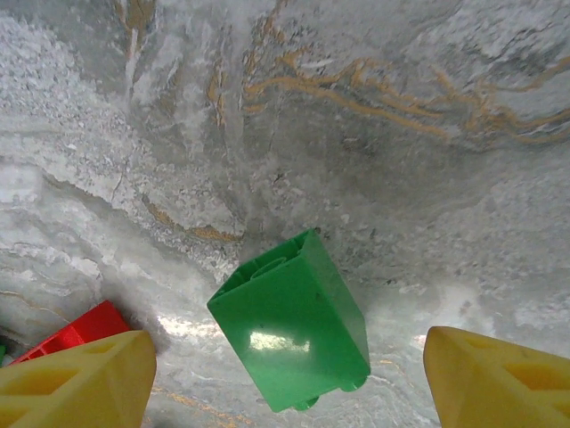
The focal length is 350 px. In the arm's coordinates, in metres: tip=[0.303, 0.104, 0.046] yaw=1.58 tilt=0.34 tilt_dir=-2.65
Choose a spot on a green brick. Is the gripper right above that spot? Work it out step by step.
Green brick: at (289, 329)
Going straight down, the gripper lands at: (290, 344)
Offset right in the picture ≈ 0.000 m
Offset up in the picture ≈ 0.005 m
Picture right, in the arm's axes = (cos(yaw), sin(yaw)) = (cos(1.58), sin(1.58)) = (-0.009, 1.000)
Picture up, in the arm's axes = (-sin(yaw), cos(yaw)) = (-1.000, -0.009)
Move = offset right × picture right + offset up × picture up = 0.000 × (-0.009, 1.000) + 0.005 × (-1.000, -0.009) = (-0.005, 0.000) m
New position = tip + move = (0.303, 0.104) + (-0.005, 0.000) = (0.298, 0.104) m
Distance to move = √((-0.005)² + 0.000²) = 0.005 m
Lined up (within 0.02 m)? 0.005 < 0.02, so yes
